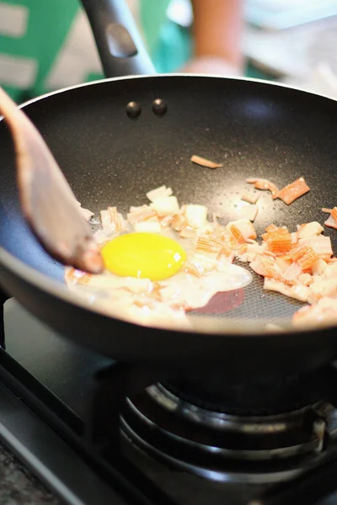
> does pixel [15, 331] sit further than 20 cm away from the lens
(Y/N)
Y
> How far into the scene is the imitation crab stick piece at [293, 191], counting from the camera?
52.0 cm
> Tell me how far into the scene the raw egg sits, measured from the camera.
48.3 cm
> Please tell me the depth of pixel [307, 131] as seen from the camera.
51.9 cm
